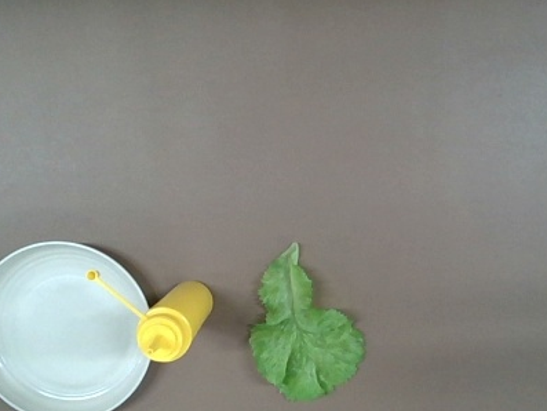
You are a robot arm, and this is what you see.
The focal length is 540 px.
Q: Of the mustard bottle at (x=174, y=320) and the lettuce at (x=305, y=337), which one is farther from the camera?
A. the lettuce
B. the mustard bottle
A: A
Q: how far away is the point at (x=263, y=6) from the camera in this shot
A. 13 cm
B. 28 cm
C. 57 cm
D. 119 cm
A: C
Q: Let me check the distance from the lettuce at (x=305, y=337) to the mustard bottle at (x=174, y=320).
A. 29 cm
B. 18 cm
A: B
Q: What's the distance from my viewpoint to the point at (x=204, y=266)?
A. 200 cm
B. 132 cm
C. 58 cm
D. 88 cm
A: C
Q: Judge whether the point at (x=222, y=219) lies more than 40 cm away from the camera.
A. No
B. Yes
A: B
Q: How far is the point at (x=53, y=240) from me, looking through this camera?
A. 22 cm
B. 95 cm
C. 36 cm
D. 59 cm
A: D
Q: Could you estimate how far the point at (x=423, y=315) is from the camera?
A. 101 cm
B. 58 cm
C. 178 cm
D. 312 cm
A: B
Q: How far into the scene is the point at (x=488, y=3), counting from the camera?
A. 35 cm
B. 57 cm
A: B
